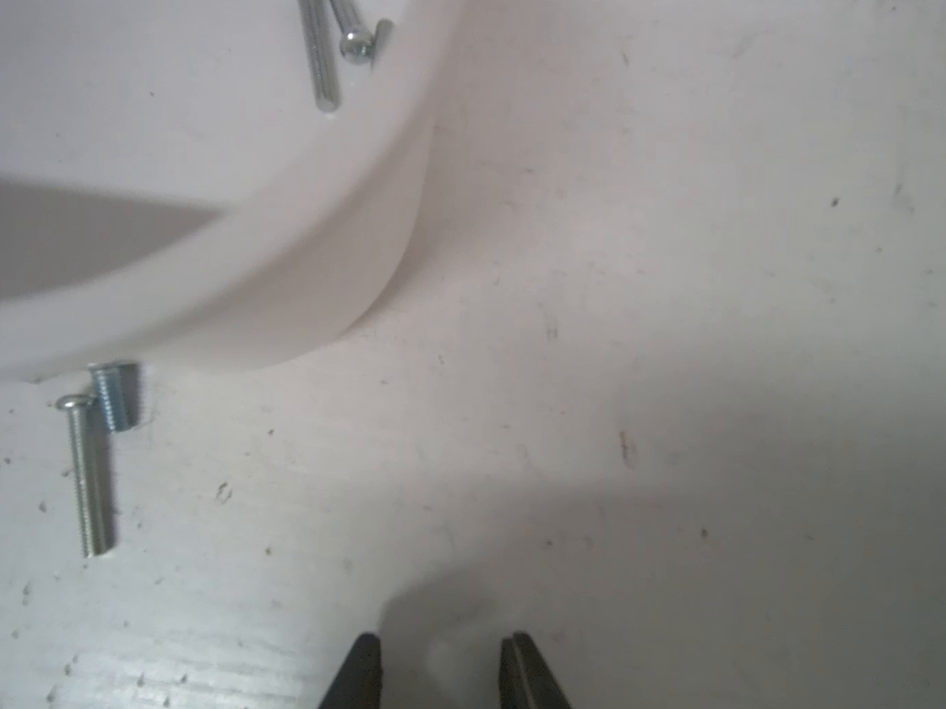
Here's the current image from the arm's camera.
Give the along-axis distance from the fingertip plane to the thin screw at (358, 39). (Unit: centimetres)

8.0

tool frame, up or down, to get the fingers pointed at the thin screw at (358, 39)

up

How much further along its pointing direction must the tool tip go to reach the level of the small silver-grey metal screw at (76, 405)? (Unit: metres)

0.029

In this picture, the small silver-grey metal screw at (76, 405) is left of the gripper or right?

left

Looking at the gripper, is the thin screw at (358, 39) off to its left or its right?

left

